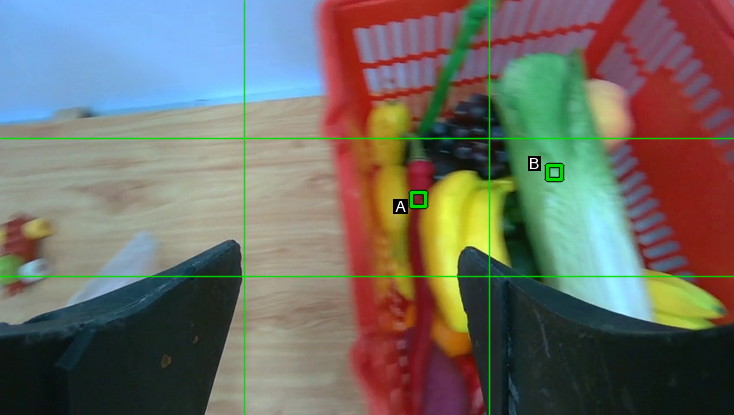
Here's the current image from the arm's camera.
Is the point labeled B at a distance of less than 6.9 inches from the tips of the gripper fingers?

nope

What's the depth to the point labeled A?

14.1 inches

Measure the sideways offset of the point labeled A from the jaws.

right: 2.3 inches

